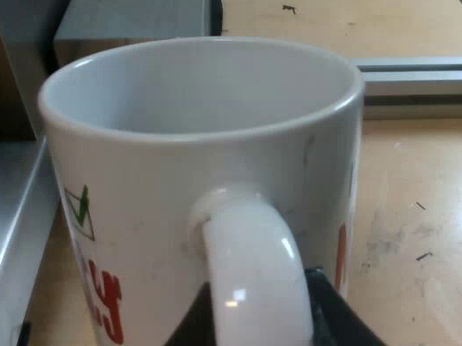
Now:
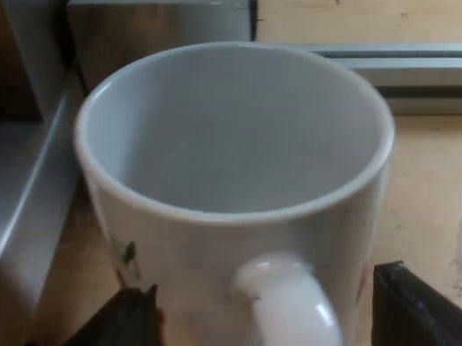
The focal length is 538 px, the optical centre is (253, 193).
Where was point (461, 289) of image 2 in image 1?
[368, 266]
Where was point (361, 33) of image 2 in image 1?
[313, 42]
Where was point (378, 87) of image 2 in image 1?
hidden
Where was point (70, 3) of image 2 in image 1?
[56, 39]
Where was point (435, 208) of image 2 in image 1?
[357, 201]
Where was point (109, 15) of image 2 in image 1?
[86, 50]
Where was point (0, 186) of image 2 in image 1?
[3, 195]
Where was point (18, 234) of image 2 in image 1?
[19, 231]
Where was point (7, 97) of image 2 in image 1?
[5, 122]
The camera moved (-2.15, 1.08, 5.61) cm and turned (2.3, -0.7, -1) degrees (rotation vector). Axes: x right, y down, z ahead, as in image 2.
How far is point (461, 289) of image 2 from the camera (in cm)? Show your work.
Same point in image 1: (368, 266)
Lens distortion: small
Corrected for the turn = (368, 266) rotated by (-2.3, 0.7, 1) degrees = (374, 290)
Shift in x = 374 - 461 = -87 px
Pixels from centre = 374 - 253 = 121 px
Depth = (focal length * move right - pixels from centre * move ahead) / shift = (538 * (-2.15) - 121 * 5.61) / (-87) = (-1156.7 - 678.81) / (-87) = -1835.51 / (-87) = 21.1 cm
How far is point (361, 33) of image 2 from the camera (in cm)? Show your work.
Same point in image 1: (313, 42)
Lens distortion: small
Corrected for the turn = (313, 42) rotated by (-2.3, 0.7, 1) degrees = (321, 66)
Shift in x = 321 - 361 = -40 px
Pixels from centre = 321 - 253 = 68 px
Depth = (focal length * move right - pixels from centre * move ahead) / shift = (538 * (-2.15) - 68 * 5.61) / (-40) = (-1156.7 - 381.48) / (-40) = -1538.18 / (-40) = 38.5 cm
